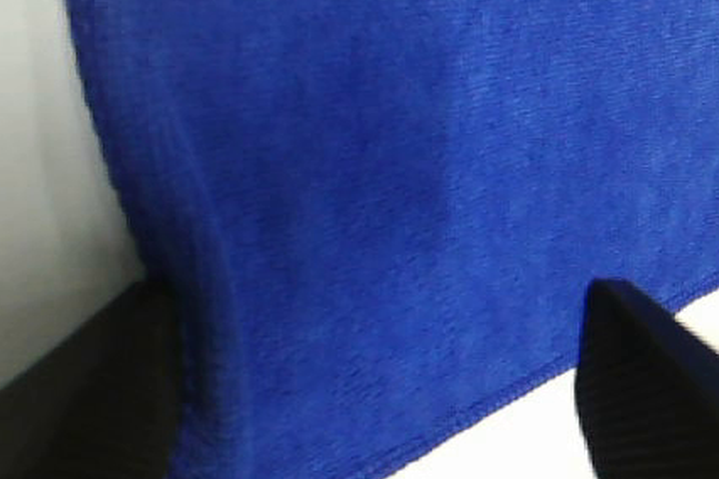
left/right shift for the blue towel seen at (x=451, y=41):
right: 1.5 centimeters
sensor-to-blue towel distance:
15.2 centimeters
